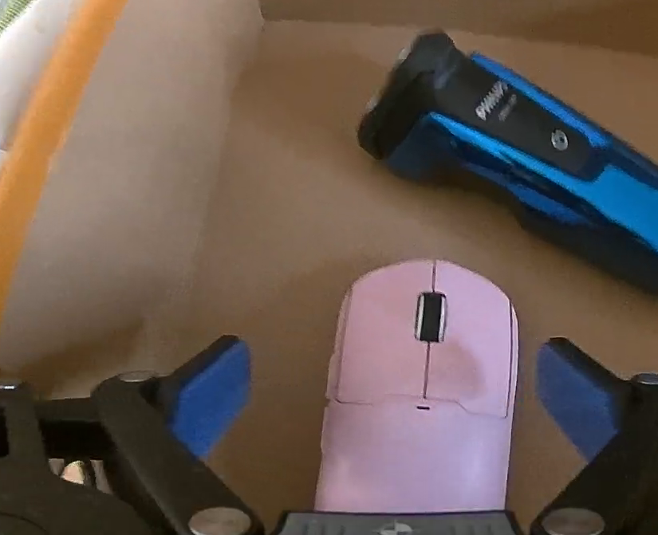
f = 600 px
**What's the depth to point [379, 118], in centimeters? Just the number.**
21.6

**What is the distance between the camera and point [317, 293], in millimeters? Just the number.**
219

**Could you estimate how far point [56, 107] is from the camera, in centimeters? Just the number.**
13.3

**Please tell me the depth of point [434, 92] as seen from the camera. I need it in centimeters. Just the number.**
19.6

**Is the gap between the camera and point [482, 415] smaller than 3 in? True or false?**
False.

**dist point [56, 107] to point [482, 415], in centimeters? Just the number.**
14.2

